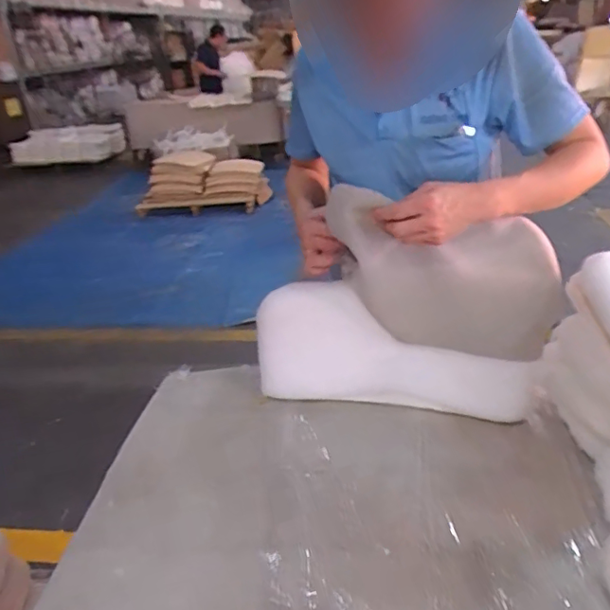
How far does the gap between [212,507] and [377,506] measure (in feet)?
0.78

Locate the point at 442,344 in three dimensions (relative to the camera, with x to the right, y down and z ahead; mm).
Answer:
(232, 66, 902)

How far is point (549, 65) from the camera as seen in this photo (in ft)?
2.62

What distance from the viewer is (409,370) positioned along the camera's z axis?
92.9 cm

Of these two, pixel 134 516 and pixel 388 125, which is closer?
pixel 134 516

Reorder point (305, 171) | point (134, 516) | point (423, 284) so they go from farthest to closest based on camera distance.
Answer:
point (305, 171) → point (423, 284) → point (134, 516)

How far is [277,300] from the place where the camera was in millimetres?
935

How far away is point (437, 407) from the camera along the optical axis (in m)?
0.94

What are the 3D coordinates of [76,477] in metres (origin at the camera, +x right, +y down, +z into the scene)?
(-0.811, 0.613, 1.905)

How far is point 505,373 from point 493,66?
1.572 feet

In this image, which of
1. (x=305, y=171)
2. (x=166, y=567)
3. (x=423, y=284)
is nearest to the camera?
(x=166, y=567)

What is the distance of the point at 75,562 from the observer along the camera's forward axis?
688 mm

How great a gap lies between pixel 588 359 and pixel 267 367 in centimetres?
52.2

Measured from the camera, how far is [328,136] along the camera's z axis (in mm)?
962

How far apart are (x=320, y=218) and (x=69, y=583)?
639 mm

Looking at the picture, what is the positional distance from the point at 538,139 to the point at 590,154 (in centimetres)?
8.2

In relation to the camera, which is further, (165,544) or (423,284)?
(423,284)

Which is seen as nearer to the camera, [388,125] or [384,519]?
[384,519]

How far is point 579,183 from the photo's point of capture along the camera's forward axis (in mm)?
835

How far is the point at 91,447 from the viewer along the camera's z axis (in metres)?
2.03

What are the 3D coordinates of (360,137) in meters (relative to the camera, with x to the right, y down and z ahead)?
(0.095, -0.287, 0.921)

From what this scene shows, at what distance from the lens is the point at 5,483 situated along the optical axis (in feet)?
6.11

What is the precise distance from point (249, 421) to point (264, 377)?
85 millimetres
